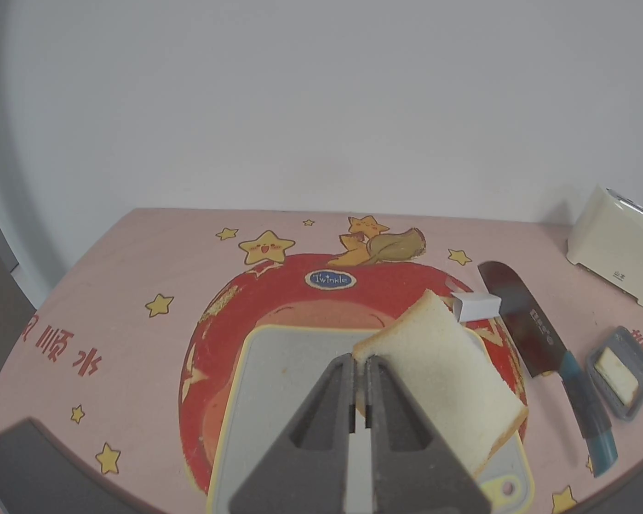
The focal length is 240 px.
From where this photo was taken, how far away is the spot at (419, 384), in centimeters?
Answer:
Roughly 7.9 centimeters from the viewpoint.
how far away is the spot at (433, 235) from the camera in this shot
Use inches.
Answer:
It's roughly 16.3 inches from the lens.
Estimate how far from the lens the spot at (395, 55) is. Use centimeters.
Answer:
It's about 29.2 centimeters away.
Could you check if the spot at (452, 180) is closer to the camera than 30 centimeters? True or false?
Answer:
False
